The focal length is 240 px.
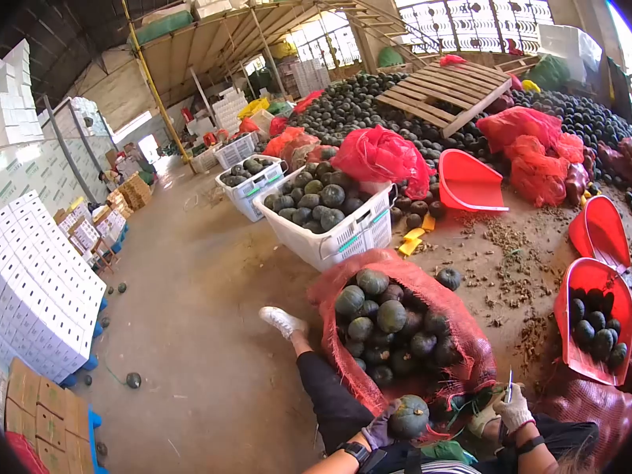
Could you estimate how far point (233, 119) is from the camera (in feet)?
13.469

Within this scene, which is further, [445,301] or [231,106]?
[231,106]

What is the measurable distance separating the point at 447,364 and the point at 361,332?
30.8 cm

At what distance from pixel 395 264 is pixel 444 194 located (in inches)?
23.72

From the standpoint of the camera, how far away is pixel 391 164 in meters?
0.955

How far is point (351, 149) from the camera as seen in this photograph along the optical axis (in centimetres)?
104.1

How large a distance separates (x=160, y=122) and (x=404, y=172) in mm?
7869

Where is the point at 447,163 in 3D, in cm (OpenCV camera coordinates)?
(68.2, -37.7, 108.6)

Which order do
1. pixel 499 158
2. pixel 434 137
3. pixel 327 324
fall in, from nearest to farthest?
pixel 327 324 < pixel 499 158 < pixel 434 137

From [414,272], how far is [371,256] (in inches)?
6.86

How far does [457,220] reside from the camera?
1136 millimetres

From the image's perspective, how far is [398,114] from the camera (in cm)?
188.2

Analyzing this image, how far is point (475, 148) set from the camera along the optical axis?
140.0cm

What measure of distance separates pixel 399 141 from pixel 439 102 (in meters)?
1.289

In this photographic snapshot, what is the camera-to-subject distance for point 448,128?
1.500 meters

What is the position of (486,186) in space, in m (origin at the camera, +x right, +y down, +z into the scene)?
(0.908, -0.266, 1.043)

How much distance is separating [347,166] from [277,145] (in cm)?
117.5

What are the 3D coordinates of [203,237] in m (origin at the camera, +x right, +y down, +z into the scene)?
(-0.878, 0.009, 1.765)

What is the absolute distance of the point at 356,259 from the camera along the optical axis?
91.6 centimetres

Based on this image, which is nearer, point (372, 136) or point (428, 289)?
point (428, 289)

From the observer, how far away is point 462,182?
3.512 ft

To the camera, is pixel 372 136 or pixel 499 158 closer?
pixel 372 136

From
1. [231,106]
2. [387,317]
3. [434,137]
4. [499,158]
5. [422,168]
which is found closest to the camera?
[387,317]
